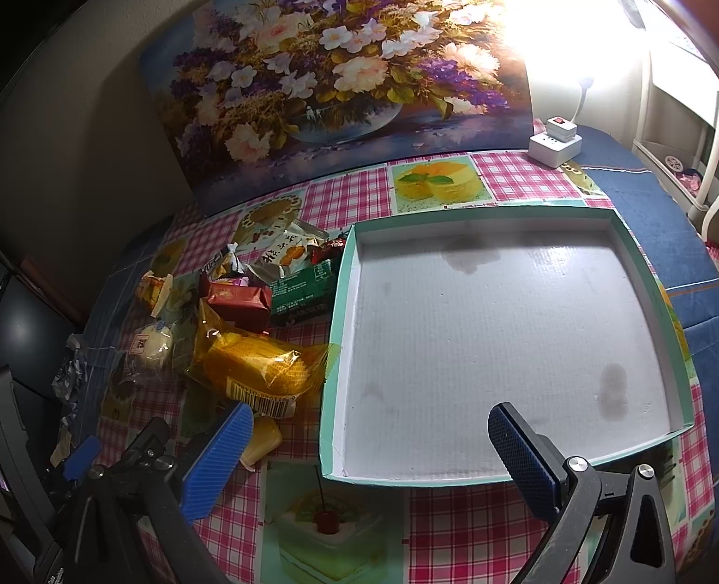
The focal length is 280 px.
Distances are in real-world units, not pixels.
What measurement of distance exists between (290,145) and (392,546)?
1.633ft

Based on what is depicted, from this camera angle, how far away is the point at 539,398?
0.164 m

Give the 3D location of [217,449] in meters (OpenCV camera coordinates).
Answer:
(-0.049, 0.052, 0.076)

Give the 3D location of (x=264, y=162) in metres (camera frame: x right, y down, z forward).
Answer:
(-0.156, -0.216, 0.414)

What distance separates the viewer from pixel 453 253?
0.855 feet

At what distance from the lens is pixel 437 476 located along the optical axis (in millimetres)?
157

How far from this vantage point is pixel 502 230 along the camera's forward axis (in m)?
0.258

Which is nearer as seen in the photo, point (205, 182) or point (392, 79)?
point (392, 79)

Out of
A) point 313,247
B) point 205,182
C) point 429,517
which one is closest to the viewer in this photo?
point 429,517

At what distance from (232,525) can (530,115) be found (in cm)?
61.4

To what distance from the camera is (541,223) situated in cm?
24.3

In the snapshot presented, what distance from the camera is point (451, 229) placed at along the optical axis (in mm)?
269

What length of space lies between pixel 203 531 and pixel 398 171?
1.601ft

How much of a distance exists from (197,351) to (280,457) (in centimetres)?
10.9

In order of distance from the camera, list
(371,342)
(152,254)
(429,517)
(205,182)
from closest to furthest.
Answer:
(429,517), (371,342), (205,182), (152,254)

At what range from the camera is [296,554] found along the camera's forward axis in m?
0.140

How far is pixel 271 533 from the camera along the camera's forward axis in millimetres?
155

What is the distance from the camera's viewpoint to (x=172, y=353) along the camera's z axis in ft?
0.948

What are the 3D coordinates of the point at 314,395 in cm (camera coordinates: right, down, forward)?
(-3.8, 8.4, 22.0)

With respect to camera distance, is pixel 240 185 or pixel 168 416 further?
pixel 240 185

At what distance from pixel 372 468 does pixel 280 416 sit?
0.075 meters

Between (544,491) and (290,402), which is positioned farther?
(290,402)

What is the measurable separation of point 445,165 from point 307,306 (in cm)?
27.5
